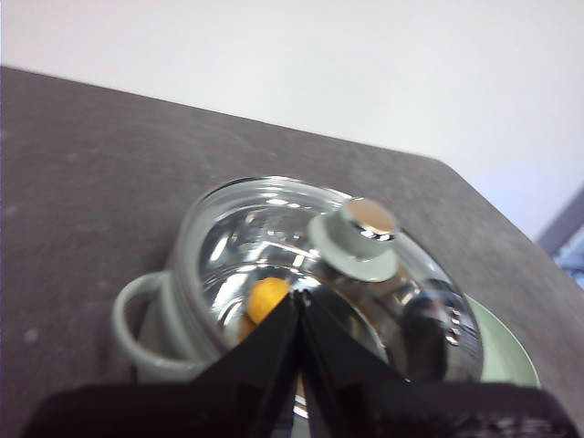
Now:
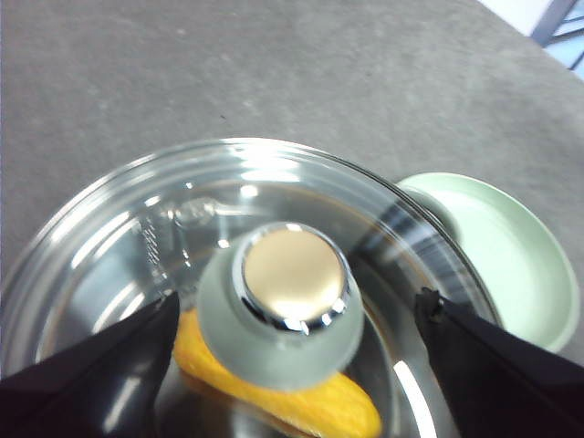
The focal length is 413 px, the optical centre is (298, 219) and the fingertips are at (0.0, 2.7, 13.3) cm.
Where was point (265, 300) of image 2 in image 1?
[360, 221]
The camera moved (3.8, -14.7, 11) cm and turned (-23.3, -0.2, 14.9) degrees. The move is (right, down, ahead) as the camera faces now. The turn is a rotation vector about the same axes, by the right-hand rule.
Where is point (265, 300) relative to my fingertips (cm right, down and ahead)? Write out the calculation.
Match in image 1: (360, 221)
Lens distortion: small
Corrected for the turn = (360, 221) rotated by (23.3, 0.2, -14.9) degrees = (342, 27)
Parallax in y = 27 - 300 = -273 px
Pixels from centre = 27 - 219 = -192 px
Depth = (focal length * move down - pixels from centre * move ahead) / parallax = (413 * (-14.7) - (-192) * 11) / (-273) = (-6071.1 - (-2112)) / (-273) = -3959.1 / (-273) = 14.5 cm
Right of the camera = (x - centre x) * depth / focal length = (265 - 298) * 14.5 / 413 = -1.2 cm
Down from the camera = (y - centre y) * depth / focal length = (300 - 219) * 14.5 / 413 = 2.8 cm
Offset = (right, down, depth) - fingertips = (-1.2, 2.8, 14.5) - (0.0, 2.7, 13.3) = (-1.2, 0.1, 1.2) cm
Is that point where the fingertips would close? maybe
